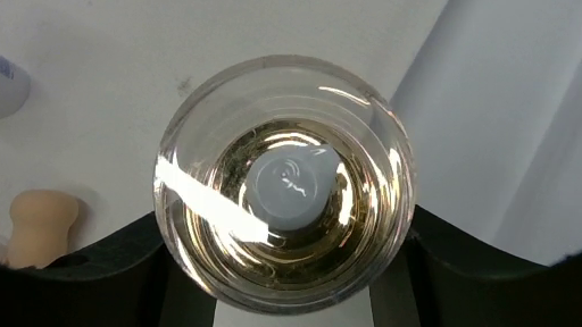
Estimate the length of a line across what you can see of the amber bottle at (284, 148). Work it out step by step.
Real size ~ 5.1 cm
Opposite edges: (284, 56), (284, 313)
Size in the image = 313 - 56 = 257 px
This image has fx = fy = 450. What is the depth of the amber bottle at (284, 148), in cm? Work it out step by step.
Distance from the camera = focal length * real size / size in the image = 450 * 5.1 / 257 = 8.9 cm
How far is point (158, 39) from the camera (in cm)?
32.7
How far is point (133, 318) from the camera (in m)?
0.064
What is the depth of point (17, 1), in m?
0.347
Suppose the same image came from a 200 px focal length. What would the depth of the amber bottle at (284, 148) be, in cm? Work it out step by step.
Distance from the camera = focal length * real size / size in the image = 200 * 5.1 / 257 = 4.0 cm
